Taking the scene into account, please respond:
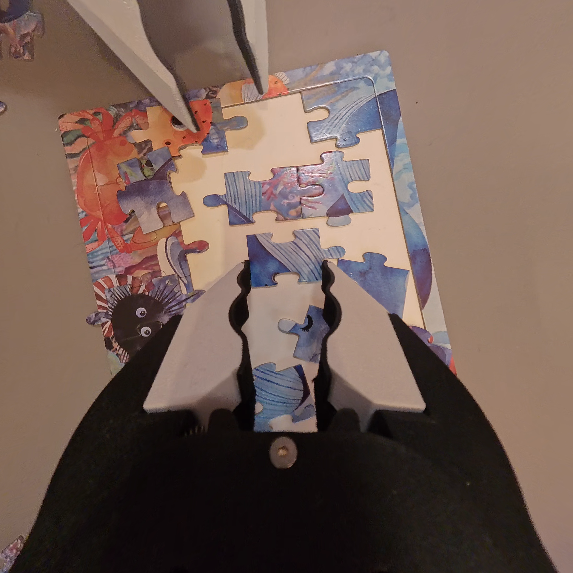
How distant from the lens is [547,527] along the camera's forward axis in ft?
0.51

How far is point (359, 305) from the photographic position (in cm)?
9.7

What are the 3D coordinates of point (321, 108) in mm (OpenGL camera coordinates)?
(23, 117, -158)

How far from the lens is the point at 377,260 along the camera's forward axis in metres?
0.16

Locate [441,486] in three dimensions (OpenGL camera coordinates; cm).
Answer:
(2.9, -3.7, -4.5)

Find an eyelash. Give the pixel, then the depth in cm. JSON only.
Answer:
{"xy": [310, 323], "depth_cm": 15.4}

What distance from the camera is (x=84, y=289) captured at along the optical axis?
6.11 inches

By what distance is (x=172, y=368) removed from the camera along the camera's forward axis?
7.1 cm

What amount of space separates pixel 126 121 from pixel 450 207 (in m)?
0.22

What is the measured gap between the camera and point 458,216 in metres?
0.16

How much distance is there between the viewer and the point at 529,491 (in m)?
0.15

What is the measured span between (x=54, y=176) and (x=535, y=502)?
1.229 ft

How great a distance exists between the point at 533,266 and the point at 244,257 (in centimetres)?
18.8

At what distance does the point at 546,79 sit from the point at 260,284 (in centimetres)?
23.0

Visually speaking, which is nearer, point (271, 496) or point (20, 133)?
point (271, 496)

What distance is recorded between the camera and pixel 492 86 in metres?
0.16

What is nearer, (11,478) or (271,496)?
(271,496)
